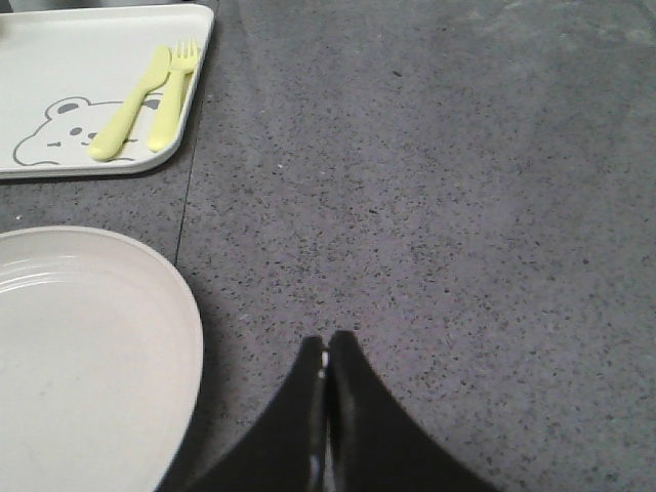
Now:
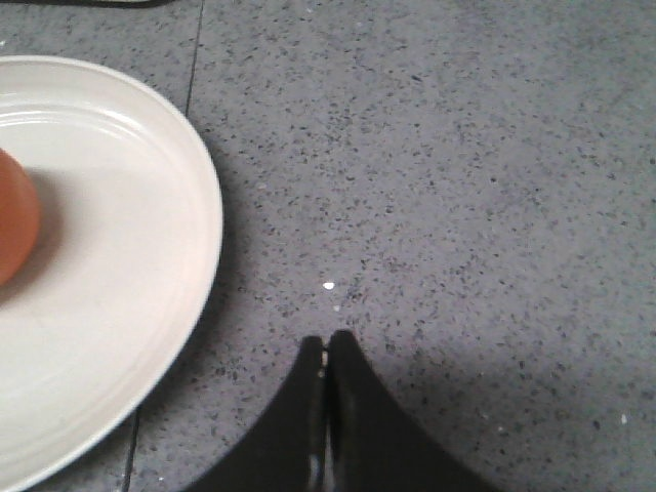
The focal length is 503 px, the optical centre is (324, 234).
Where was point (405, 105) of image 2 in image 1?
[364, 234]
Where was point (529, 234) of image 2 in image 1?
[483, 336]
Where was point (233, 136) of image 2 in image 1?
[216, 276]
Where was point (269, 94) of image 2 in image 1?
[247, 237]
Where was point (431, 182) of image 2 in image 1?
[392, 298]
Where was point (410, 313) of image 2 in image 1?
hidden
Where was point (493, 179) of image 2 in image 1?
[446, 291]
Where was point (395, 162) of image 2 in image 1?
[359, 284]
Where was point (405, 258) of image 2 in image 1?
hidden
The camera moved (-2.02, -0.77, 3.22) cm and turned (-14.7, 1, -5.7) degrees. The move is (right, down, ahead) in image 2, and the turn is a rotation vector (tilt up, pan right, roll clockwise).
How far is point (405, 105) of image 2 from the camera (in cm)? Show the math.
Same point in image 1: (364, 234)
Lens distortion: small
Without the rotation = (364, 234) rotated by (14.7, -1, 5.7) degrees = (363, 106)
Shift in x = 363 - 405 = -42 px
Pixels from centre = 363 - 324 = 39 px
Depth = (focal length * move right - pixels from centre * move ahead) / shift = (503 * (-2.02) - 39 * 3.22) / (-42) = (-1016.06 - 125.58) / (-42) = -1141.64 / (-42) = 27.2 cm
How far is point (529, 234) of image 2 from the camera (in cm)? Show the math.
Same point in image 1: (483, 336)
Lens distortion: small
Without the rotation = (483, 336) rotated by (14.7, -1, 5.7) degrees = (466, 220)
Shift in x = 466 - 529 = -63 px
Pixels from centre = 466 - 324 = 142 px
Depth = (focal length * move right - pixels from centre * move ahead) / shift = (503 * (-2.02) - 142 * 3.22) / (-63) = (-1016.06 - 457.24) / (-63) = -1473.3 / (-63) = 23.4 cm
